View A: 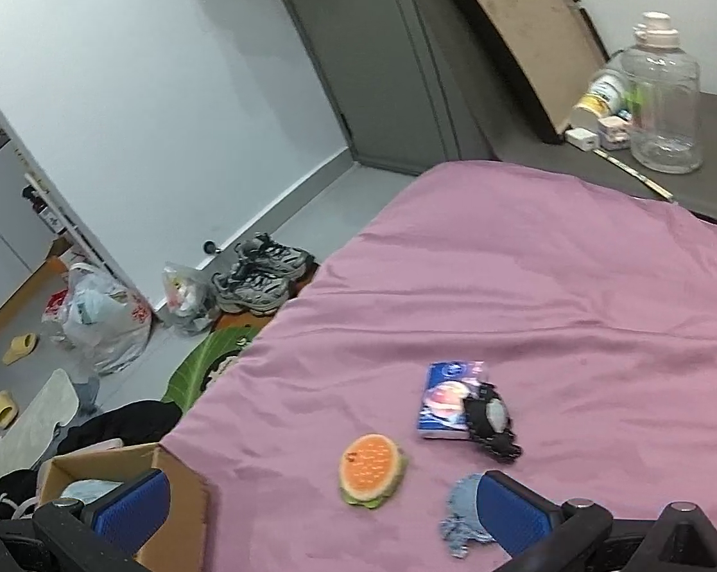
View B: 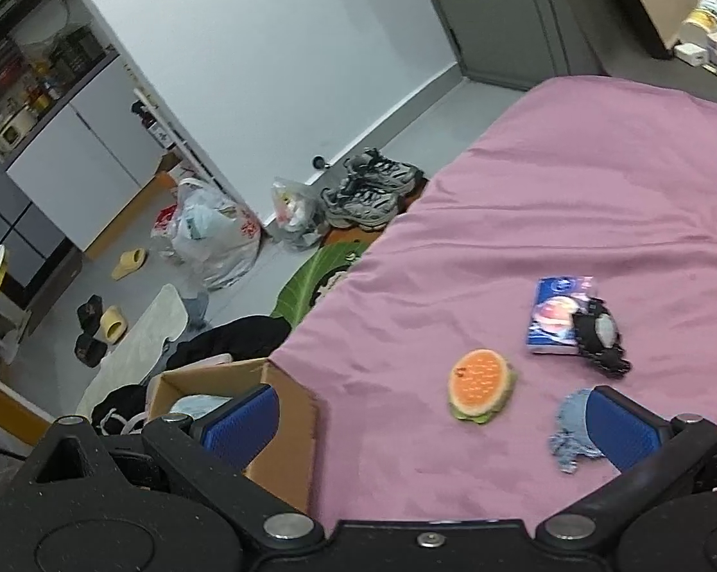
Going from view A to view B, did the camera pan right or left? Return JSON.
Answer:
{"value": "left"}
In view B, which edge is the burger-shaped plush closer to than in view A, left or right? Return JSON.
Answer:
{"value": "right"}
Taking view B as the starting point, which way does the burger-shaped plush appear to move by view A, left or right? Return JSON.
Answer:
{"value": "left"}
